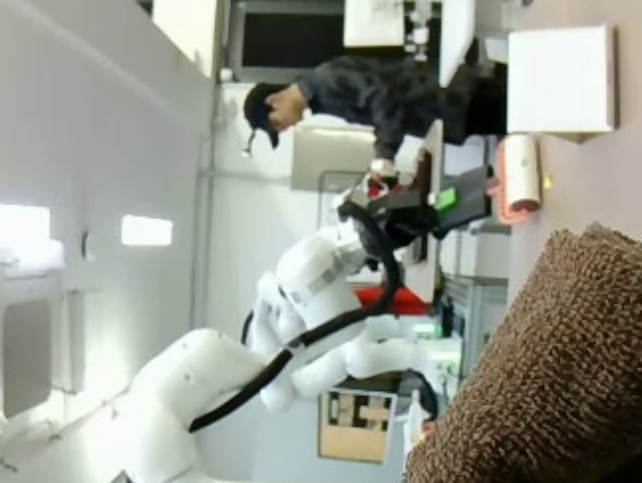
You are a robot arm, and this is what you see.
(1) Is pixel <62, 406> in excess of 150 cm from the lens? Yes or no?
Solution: Yes.
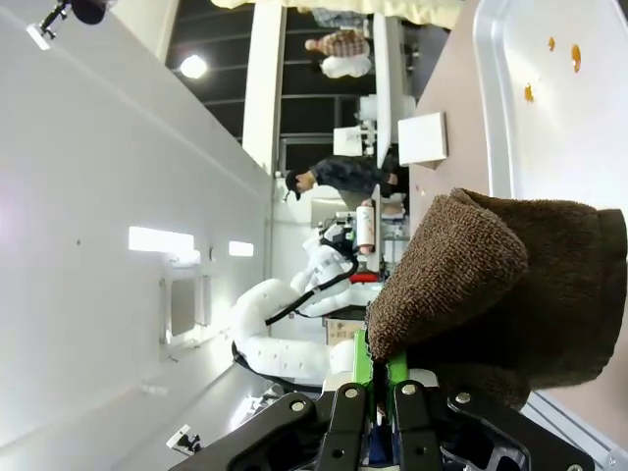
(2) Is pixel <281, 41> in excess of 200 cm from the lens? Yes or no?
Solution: Yes.
